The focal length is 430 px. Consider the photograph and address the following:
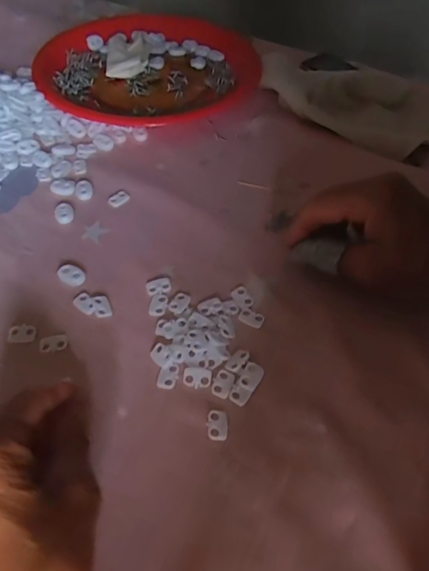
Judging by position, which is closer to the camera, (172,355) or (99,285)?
(172,355)

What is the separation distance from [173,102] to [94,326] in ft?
0.967

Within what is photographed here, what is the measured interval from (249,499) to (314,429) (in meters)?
0.057

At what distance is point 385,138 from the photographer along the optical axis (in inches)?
16.70

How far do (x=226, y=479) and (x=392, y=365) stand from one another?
13.7cm

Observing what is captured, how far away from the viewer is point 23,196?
38.9 centimetres

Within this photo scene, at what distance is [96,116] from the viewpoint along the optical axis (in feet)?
1.414

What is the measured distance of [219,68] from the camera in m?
0.532

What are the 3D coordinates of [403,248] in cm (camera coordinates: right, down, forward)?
(12.7, -2.5, 28.8)

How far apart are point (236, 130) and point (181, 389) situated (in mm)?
295

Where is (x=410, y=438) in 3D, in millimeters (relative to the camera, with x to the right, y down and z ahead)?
(118, 92, 257)

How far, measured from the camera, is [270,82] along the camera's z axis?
1.526 feet

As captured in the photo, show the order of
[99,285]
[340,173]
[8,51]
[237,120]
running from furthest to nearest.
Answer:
[8,51] → [237,120] → [340,173] → [99,285]

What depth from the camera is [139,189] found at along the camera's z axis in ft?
1.302

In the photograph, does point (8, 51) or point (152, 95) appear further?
point (8, 51)

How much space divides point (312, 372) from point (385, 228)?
10.9cm

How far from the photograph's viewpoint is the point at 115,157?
16.75 inches

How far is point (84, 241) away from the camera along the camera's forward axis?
0.356m

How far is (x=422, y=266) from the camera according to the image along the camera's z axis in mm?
288

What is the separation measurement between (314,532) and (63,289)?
23.5 centimetres

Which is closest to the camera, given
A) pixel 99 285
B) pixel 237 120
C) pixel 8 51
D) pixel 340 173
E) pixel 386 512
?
pixel 386 512

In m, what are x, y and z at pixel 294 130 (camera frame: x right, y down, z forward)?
(0.081, -0.157, 0.433)

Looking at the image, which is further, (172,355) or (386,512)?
(172,355)
